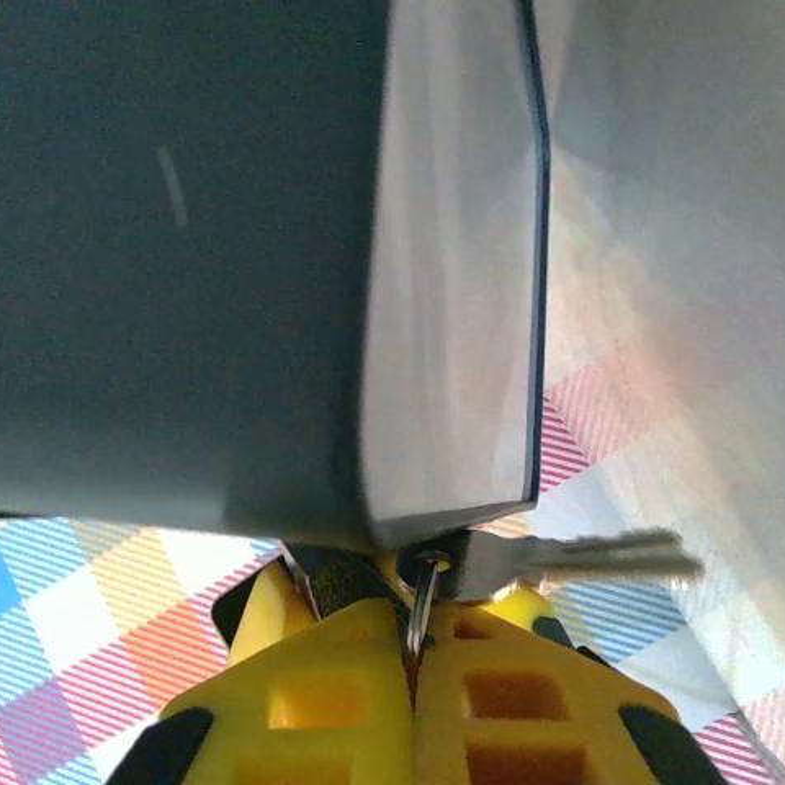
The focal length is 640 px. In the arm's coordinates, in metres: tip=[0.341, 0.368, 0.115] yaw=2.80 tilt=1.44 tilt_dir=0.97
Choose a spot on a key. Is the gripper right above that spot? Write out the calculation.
Key: at (486, 563)
Spot straight below the gripper: right of the picture
Error right in the picture ≈ 0.005 m (measured parallel to the ground, though from here the point appears left of the landing spot)
Error up in the picture ≈ -0.021 m
Picture right, in the arm's axes = (cos(yaw), sin(yaw)) = (cos(2.80), sin(2.80)) = (-0.942, 0.335)
Picture up, in the arm's axes = (-sin(yaw), cos(yaw)) = (-0.335, -0.942)
Move = error right · picture right + error up · picture up = 0.005 · (-0.942, 0.335) + (-0.021) · (-0.335, -0.942) = (0.002, 0.021) m
New position = tip + move = (0.341, 0.368) + (0.002, 0.021) = (0.343, 0.389) m
Length of the move = √(0.002² + 0.021²) = 0.021 m
Lined up (within 0.02 m)? 0.021 ≥ 0.02, so no
